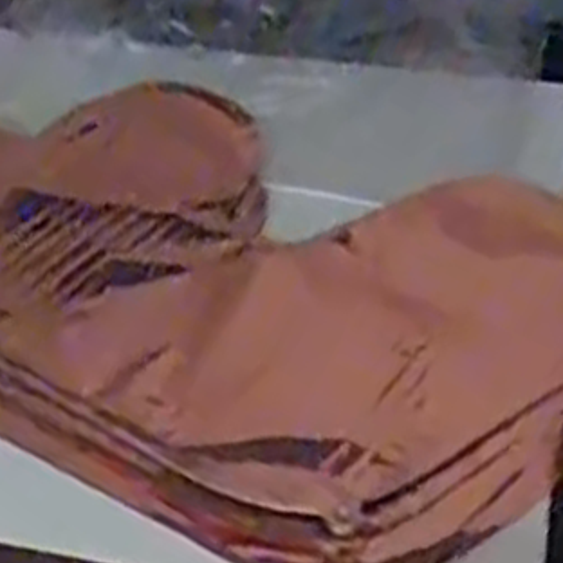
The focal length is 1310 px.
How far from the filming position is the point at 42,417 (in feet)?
1.592

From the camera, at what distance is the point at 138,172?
607mm

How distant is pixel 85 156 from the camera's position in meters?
0.607

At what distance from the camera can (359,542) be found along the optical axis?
0.444 metres

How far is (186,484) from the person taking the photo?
0.466 m

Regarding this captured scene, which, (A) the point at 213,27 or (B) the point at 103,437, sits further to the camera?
(A) the point at 213,27

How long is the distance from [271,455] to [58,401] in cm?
8.4

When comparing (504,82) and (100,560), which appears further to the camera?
(504,82)

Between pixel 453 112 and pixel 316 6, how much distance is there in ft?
0.317

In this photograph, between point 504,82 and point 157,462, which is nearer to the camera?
point 157,462

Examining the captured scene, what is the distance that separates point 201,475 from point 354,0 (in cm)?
30.3

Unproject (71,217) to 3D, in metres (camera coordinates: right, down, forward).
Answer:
(-0.095, -0.029, 0.586)

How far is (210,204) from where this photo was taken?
23.22 inches

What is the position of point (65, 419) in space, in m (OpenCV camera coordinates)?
(-0.081, 0.052, 0.485)

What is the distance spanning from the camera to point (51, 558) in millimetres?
437

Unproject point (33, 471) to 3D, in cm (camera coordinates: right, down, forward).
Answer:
(-9.0, 6.9, 46.7)

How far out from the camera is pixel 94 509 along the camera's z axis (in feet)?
1.492

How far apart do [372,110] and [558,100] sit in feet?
0.339

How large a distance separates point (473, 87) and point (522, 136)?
0.042m

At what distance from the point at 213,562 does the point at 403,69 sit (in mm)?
347

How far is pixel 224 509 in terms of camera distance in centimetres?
45.8
